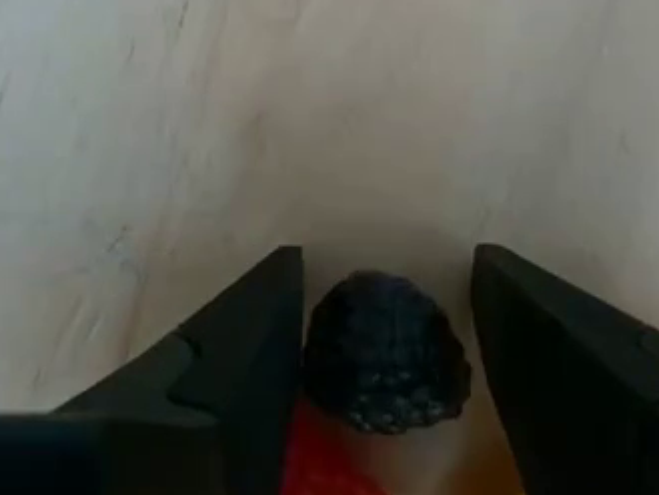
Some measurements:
<question>Lining up with the small dark bumpy berry @ <385, 363> — what's the left/right and up/down move for the gripper? Use cm. Use a full sentence.</question>
<answer>Aiming the tool tip at the small dark bumpy berry @ <385, 363> without moving forward requires 0.4cm to the left and 0.4cm down.</answer>
